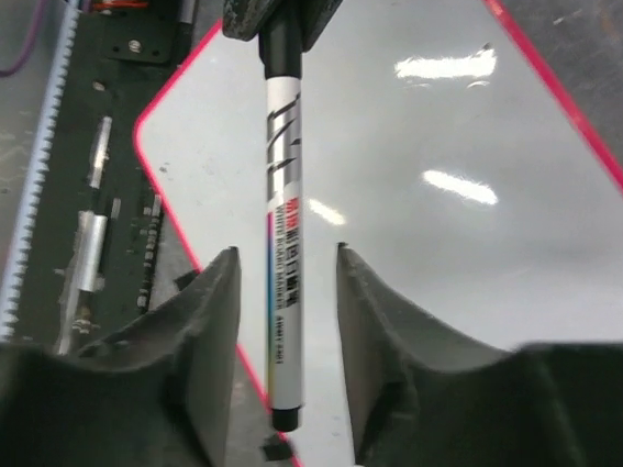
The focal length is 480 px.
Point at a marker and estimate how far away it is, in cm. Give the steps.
Position in the image: (278, 39)
Edge pixels: (280, 7), (282, 431)
Apparent span = sqrt((282 - 280)^2 + (431 - 7)^2) = 424 px
Physical span: about 11.8 cm
Distance = focal length * physical span / apparent span = 480 * 11.8 / 424 = 13.4 cm
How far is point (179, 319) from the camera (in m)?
0.088
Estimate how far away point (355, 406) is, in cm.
10.4
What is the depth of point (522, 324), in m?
0.263
